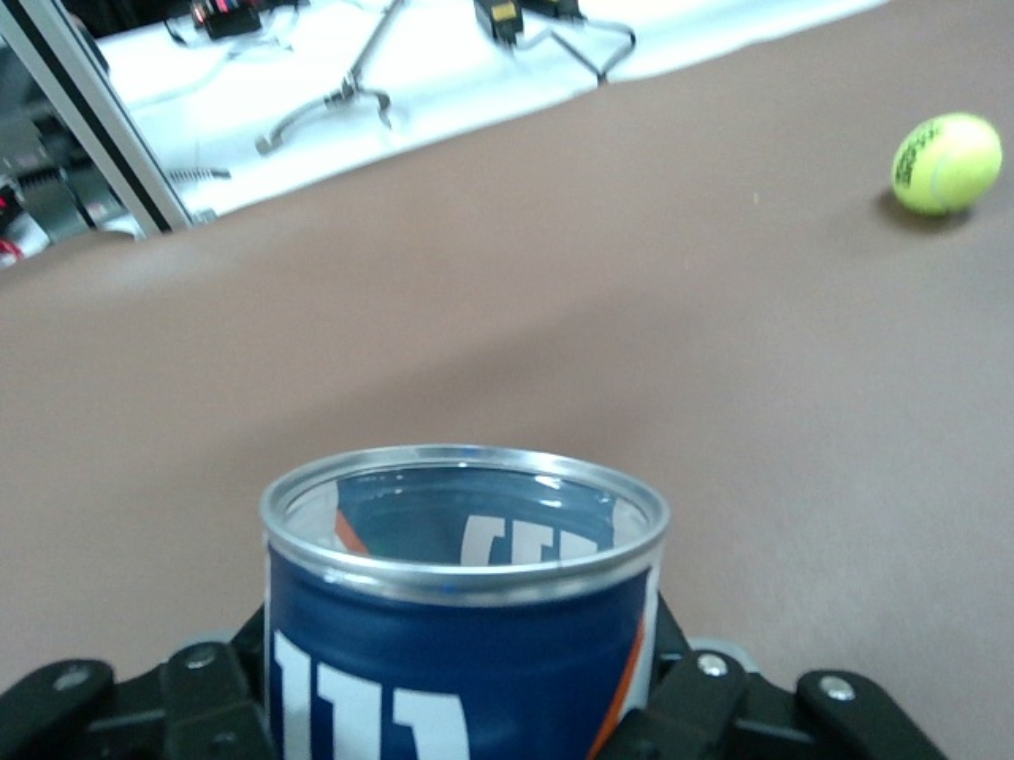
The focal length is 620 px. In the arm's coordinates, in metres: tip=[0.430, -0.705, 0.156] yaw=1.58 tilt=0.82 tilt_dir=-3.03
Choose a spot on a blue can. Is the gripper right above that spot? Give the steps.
Blue can: at (463, 594)
Where the gripper would land: (532, 743)
Offset right in the image ~ 0.013 m, ignoring height (the point only appears left of the landing spot because of the viewpoint)
Offset up in the image ~ -0.026 m, ignoring height (the point only appears above the landing spot because of the viewpoint)
Image right, in the arm's axes = (cos(yaw), sin(yaw)) = (cos(1.58), sin(1.58)) = (-0.009, 1.000)
Image up, in the arm's axes = (-sin(yaw), cos(yaw)) = (-1.000, -0.009)
Move = offset right * image right + offset up * image up = 0.013 * (-0.009, 1.000) + (-0.026) * (-1.000, -0.009) = (0.026, 0.013) m
Goal = tip + move = (0.430, -0.705) + (0.026, 0.013) = (0.456, -0.692) m
Length of the move = sqrt(0.026**2 + 0.013**2) = 0.029 m
Lined up (within 0.02 m)? 0.029 >= 0.02, so no
